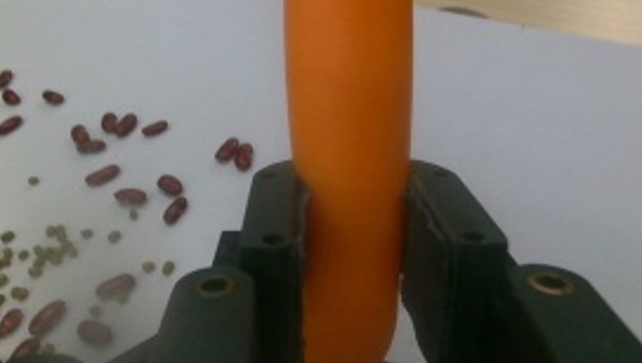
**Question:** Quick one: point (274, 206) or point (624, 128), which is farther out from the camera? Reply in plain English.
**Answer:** Point (624, 128) is more distant.

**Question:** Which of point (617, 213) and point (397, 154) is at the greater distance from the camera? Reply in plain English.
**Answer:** The farther one is point (617, 213).

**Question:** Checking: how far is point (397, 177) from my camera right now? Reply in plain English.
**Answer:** Maybe 89 millimeters.

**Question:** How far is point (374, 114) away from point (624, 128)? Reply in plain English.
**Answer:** Straight line: 231 millimeters.

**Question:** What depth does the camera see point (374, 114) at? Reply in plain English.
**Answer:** Roughly 82 millimeters.

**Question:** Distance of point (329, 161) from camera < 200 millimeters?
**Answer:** Yes

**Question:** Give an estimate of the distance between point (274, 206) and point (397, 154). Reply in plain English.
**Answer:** About 23 millimeters.

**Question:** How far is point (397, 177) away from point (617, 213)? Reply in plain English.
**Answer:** 180 millimeters

